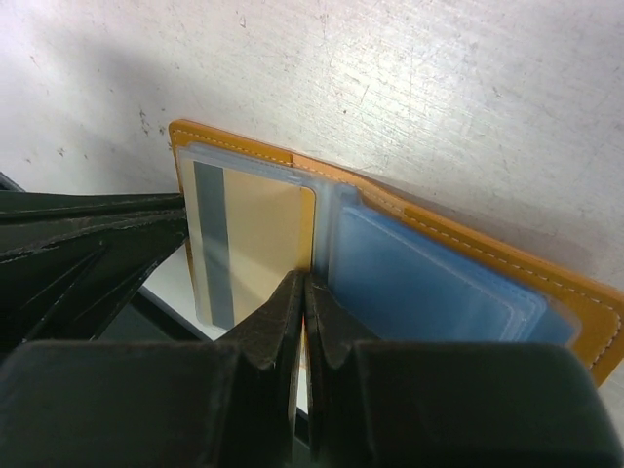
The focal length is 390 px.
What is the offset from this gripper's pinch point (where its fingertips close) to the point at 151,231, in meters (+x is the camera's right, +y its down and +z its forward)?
(-0.059, -0.019, 0.001)

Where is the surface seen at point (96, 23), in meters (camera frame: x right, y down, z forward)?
(-0.086, -0.084, 0.152)

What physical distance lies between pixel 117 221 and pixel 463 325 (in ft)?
0.400

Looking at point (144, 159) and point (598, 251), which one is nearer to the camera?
point (598, 251)

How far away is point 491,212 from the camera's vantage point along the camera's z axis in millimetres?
102

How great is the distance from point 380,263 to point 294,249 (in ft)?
0.119

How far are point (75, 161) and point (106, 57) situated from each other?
0.264 feet

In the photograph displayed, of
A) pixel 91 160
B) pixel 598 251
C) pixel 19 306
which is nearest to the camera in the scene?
pixel 598 251

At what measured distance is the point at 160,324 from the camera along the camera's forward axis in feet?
0.851

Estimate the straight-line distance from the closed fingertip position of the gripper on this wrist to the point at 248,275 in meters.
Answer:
0.024

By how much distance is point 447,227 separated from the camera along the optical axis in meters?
0.107

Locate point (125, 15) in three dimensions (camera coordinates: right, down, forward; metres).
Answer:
(-0.069, -0.081, 0.141)

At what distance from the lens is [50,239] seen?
126mm

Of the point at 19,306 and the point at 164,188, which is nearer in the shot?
the point at 19,306

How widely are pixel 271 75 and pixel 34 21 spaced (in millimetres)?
134

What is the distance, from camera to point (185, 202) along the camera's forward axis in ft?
0.498

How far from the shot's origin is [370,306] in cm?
12.6

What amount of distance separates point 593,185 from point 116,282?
162mm

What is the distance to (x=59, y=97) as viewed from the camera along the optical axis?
19.1 centimetres

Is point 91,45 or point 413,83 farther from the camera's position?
point 91,45

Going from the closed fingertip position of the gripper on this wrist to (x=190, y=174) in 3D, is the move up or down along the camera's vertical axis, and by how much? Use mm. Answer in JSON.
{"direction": "up", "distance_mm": 41}

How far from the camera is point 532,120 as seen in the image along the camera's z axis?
0.088 m

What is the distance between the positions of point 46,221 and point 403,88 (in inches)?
4.84

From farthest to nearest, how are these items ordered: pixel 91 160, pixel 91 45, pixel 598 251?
pixel 91 160, pixel 91 45, pixel 598 251

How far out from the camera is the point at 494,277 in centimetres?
9.9

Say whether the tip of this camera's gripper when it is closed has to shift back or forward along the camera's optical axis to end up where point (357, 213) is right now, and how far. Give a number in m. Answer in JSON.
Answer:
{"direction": "back", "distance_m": 0.033}

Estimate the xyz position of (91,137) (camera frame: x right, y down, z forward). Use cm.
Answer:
(-11.1, -4.8, 19.3)
